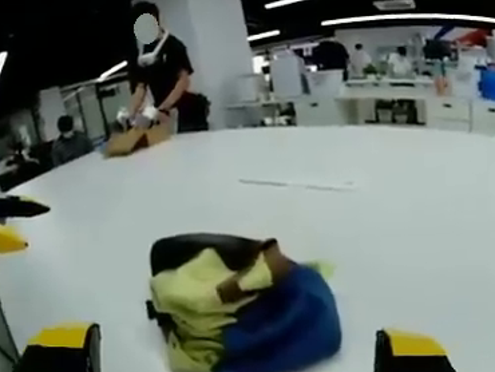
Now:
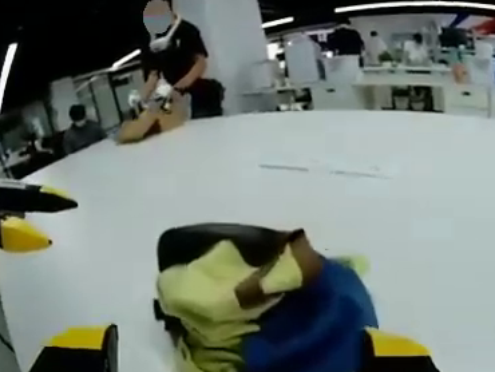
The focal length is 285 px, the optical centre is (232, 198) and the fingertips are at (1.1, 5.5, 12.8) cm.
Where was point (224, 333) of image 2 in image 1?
[208, 324]
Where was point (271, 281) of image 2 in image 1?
[247, 281]
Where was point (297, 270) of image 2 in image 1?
[268, 273]
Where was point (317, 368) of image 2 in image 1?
[288, 352]
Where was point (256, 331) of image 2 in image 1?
[234, 322]
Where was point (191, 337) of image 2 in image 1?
[181, 329]
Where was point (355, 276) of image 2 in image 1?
[320, 278]
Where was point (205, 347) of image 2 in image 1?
[192, 336]
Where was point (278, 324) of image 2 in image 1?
[253, 316]
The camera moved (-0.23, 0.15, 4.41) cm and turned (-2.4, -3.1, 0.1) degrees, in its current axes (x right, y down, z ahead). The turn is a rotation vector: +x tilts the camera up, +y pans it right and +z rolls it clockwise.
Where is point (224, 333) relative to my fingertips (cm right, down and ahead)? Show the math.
Same point in image 1: (208, 324)
Lens distortion: significant, but it mostly cancels in the depth
With the camera's turn undone = (208, 324) rotated by (2.4, 3.1, -0.1) degrees = (224, 310)
Parallax in y = 310 − 333 = -23 px
Pixels from centre = 310 − 198 = 112 px
Depth = (focal length × move down − pixels from centre × move ahead) / parallax = (285 × 0.15 − 112 × 4.41) / (-23) = (42.75 − 493.92) / (-23) = -451.17 / (-23) = 19.6 cm
Right of the camera ≈ -0.6 cm
Down from the camera ≈ 10.2 cm
From the fingertips = (right, down, depth) − fingertips = (-0.6, 10.2, 19.6) − (1.1, 5.5, 12.8) = (-1.7, 4.7, 6.8) cm
Is that point where the fingertips would close? no
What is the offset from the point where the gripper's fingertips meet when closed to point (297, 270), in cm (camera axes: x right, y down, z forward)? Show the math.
Same point in image 1: (268, 273)
Lens distortion: small
With the camera's turn undone = (268, 273) rotated by (2.4, 3.1, -0.1) degrees = (283, 261)
Parallax in x = 283 − 297 = -14 px
Pixels from centre = 283 − 232 = 51 px
Depth = (focal length × move right − pixels from centre × move ahead) / parallax = (285 × (-0.23) − 51 × 4.41) / (-14) = (-65.55 − 224.91) / (-14) = -290.46 / (-14) = 20.7 cm
Right of the camera ≈ 5.0 cm
Down from the camera ≈ 5.5 cm
From the fingertips = (right, down, depth) − fingertips = (5.0, 5.5, 20.7) − (1.1, 5.5, 12.8) = (3.9, 0.0, 7.9) cm
Is that point where the fingertips would close? no
